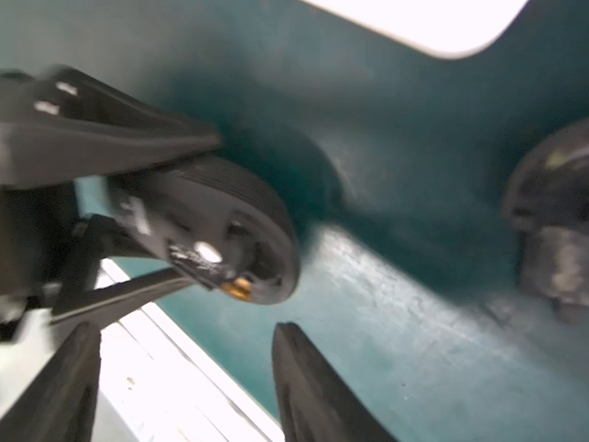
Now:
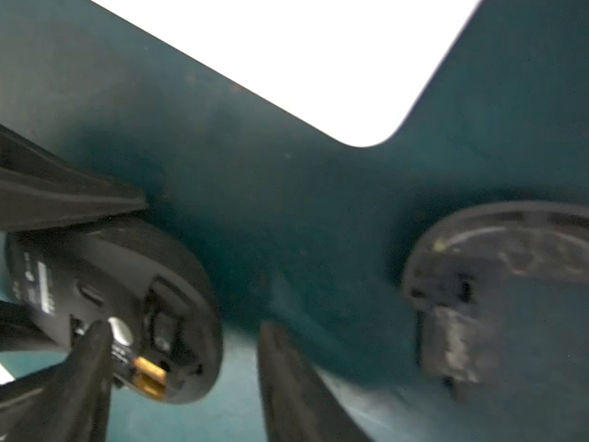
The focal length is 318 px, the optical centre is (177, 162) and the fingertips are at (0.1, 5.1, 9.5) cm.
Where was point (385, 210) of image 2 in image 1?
[487, 123]
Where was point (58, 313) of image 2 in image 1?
[154, 234]
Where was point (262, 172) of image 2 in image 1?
[343, 93]
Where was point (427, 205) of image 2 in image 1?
[546, 112]
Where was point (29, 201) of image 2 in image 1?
[118, 149]
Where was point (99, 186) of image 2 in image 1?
[176, 128]
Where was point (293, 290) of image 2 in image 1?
[376, 208]
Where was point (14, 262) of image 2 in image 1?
[114, 195]
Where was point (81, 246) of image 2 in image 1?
[166, 184]
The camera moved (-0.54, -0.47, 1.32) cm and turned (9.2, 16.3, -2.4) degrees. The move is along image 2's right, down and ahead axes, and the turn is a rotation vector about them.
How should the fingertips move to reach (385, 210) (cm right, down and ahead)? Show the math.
In image 1: (487, 123)
Lens distortion: small
With the camera's turn undone = (487, 123) rotated by (-9.2, -16.3, 2.4) degrees = (345, 186)
Parallax in x = 345 - 385 = -40 px
Pixels from centre = 345 - 177 = 168 px
Depth = (focal length * move right - pixels from centre * move ahead) / parallax = (318 * (-0.54) - 168 * 1.32) / (-40) = (-171.72 - 221.76) / (-40) = -393.48 / (-40) = 9.8 cm
Right of the camera = (x - centre x) * depth / focal length = (385 - 177) * 9.8 / 318 = 6.4 cm
Down from the camera = (y - centre y) * depth / focal length = (210 - 162) * 9.8 / 318 = 1.5 cm
Offset = (right, down, depth) - fingertips = (6.4, 1.5, 9.8) - (0.1, 5.1, 9.5) = (6.3, -3.6, 0.3) cm
Would the fingertips close on that exact spot? no
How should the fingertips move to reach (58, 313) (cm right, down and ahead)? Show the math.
In image 1: (154, 234)
Lens distortion: small, but non-square pixels can throw off triangulation
Depth by eye: about 11.6 cm
Right of the camera: about -4.3 cm
Down from the camera: about 5.2 cm
Offset = (right, down, depth) - fingertips = (-4.3, 5.2, 11.6) - (0.1, 5.1, 9.5) = (-4.4, 0.1, 2.1) cm
Would the fingertips close on that exact spot? no
